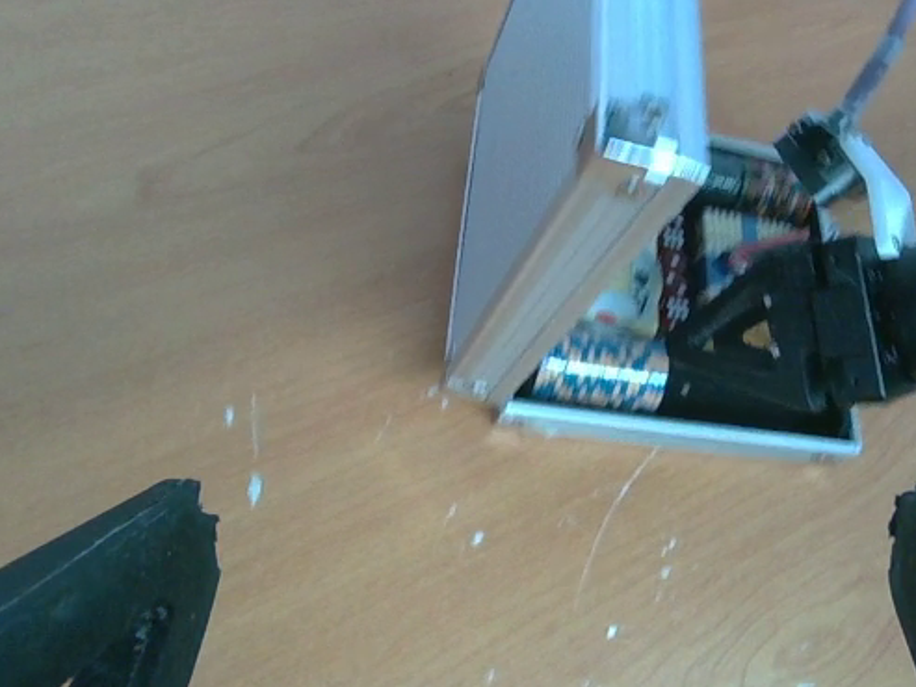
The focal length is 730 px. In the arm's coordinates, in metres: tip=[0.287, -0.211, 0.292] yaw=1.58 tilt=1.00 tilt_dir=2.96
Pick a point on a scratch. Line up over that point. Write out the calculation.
Scratch: at (617, 502)
Spot straight below the gripper: (380, 643)
Offset right in the picture ≈ 0.116 m
Offset up in the picture ≈ 0.070 m
Picture right, in the arm's axes = (cos(yaw), sin(yaw)) = (cos(1.58), sin(1.58)) = (-0.009, 1.000)
Picture up, in the arm's axes = (-sin(yaw), cos(yaw)) = (-1.000, -0.009)
Move = offset right × picture right + offset up × picture up = 0.116 × (-0.009, 1.000) + 0.070 × (-1.000, -0.009) = (-0.071, 0.115) m
Goal = tip + move = (0.287, -0.211) + (-0.071, 0.115) = (0.216, -0.096) m
Distance to move = √((-0.071)² + 0.115²) = 0.135 m
Lined up before moving (within 0.02 m)? 0.135 ≥ 0.02, so no
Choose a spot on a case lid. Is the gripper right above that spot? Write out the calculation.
Case lid: at (569, 130)
Spot straight below the gripper: (380, 643)
Offset right in the picture ≈ 0.023 m
Offset up in the picture ≈ 0.125 m
Picture right, in the arm's axes = (cos(yaw), sin(yaw)) = (cos(1.58), sin(1.58)) = (-0.009, 1.000)
Picture up, in the arm's axes = (-sin(yaw), cos(yaw)) = (-1.000, -0.009)
Move = offset right × picture right + offset up × picture up = 0.023 × (-0.009, 1.000) + 0.125 × (-1.000, -0.009) = (-0.125, 0.022) m
Goal = tip + move = (0.287, -0.211) + (-0.125, 0.022) = (0.162, -0.189) m
Distance to move = √((-0.125)² + 0.022²) = 0.127 m
Lined up (within 0.02 m)? 0.127 ≥ 0.02, so no
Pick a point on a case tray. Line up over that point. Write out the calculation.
Case tray: at (699, 431)
Spot straight below the gripper: (380, 643)
Offset right in the picture ≈ 0.152 m
Offset up in the picture ≈ 0.102 m
Picture right, in the arm's axes = (cos(yaw), sin(yaw)) = (cos(1.58), sin(1.58)) = (-0.009, 1.000)
Picture up, in the arm's axes = (-sin(yaw), cos(yaw)) = (-1.000, -0.009)
Move = offset right × picture right + offset up × picture up = 0.152 × (-0.009, 1.000) + 0.102 × (-1.000, -0.009) = (-0.103, 0.151) m
Goal = tip + move = (0.287, -0.211) + (-0.103, 0.151) = (0.184, -0.060) m
Distance to move = √((-0.103)² + 0.151²) = 0.183 m
Lined up before moving (within 0.02 m)? 0.183 ≥ 0.02, so no
